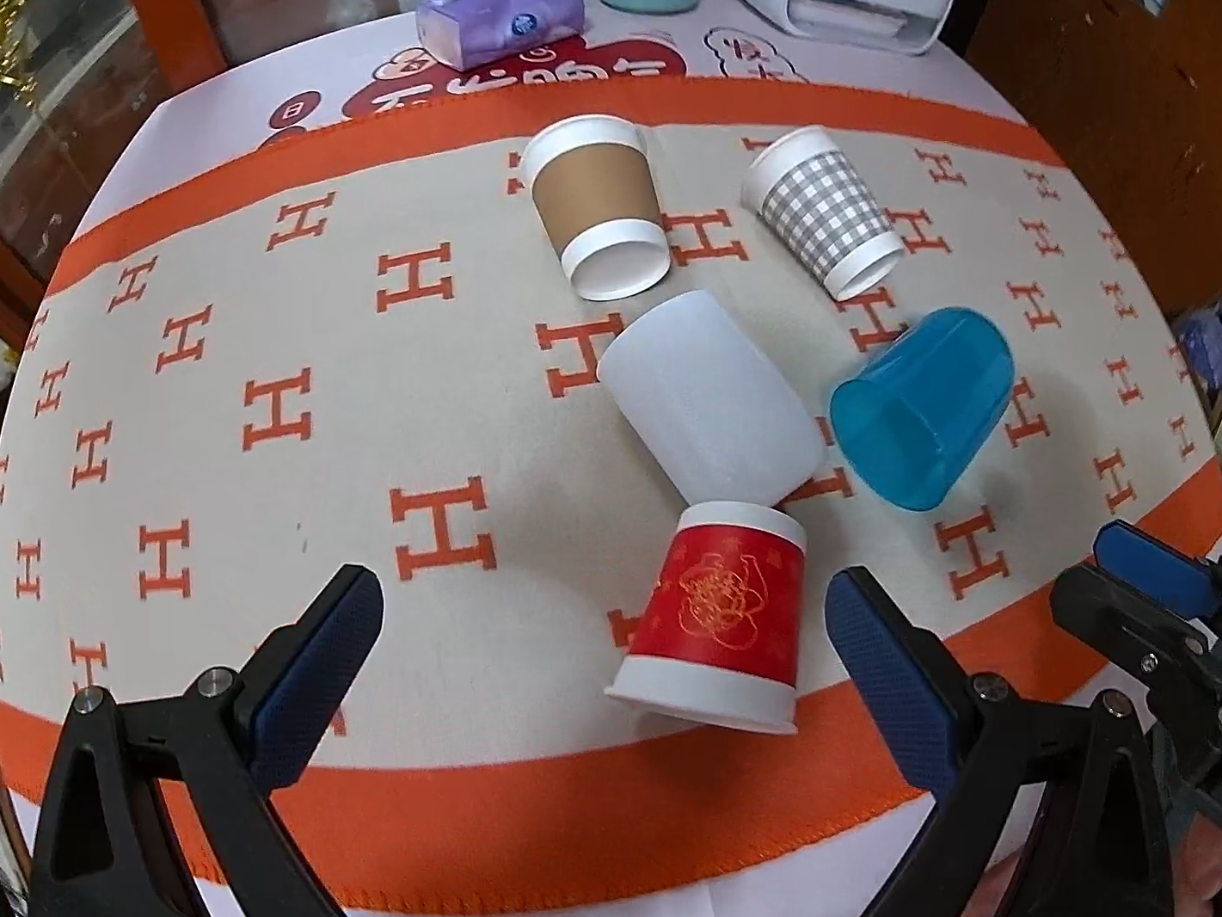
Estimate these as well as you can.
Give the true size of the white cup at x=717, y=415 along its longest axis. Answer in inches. 3.5 inches
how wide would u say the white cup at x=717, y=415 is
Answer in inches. 2.4 inches
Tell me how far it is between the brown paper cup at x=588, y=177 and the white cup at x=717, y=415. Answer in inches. 5.4 inches
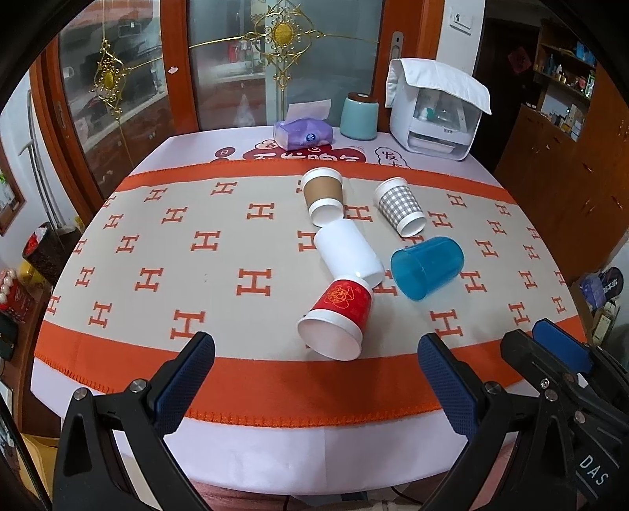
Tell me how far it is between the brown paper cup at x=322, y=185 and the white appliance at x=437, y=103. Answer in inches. 19.3 inches
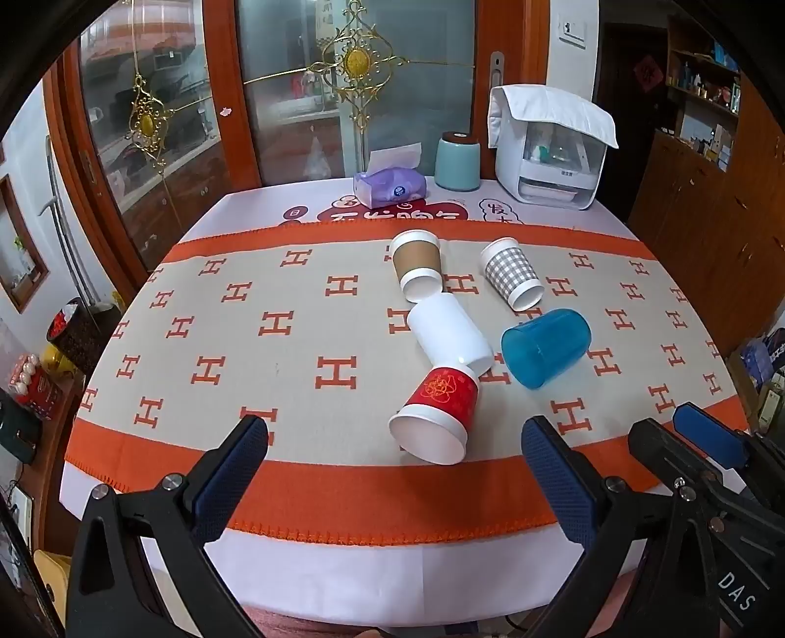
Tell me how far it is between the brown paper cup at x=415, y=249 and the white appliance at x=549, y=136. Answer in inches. 18.8 inches
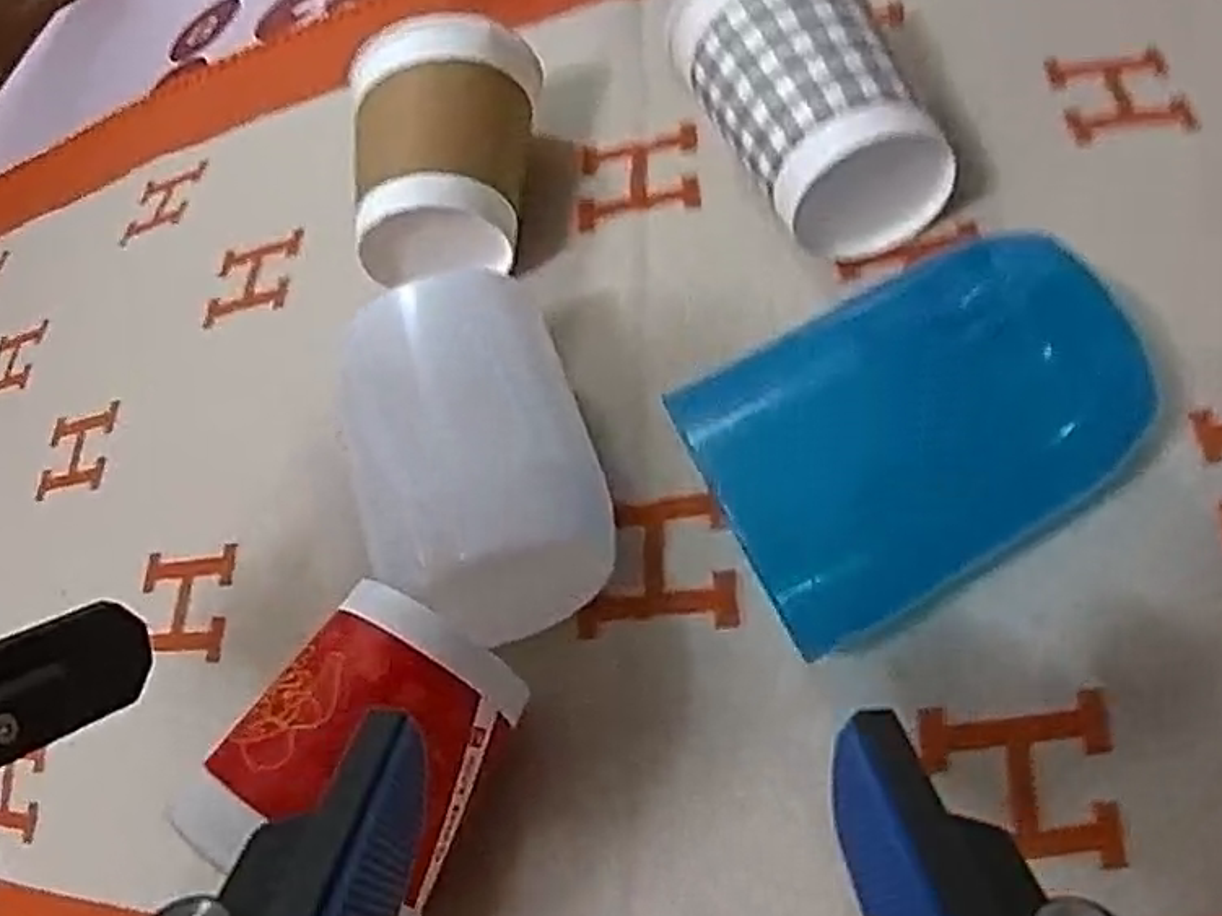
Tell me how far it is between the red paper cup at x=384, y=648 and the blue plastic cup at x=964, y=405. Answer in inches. 5.5 inches
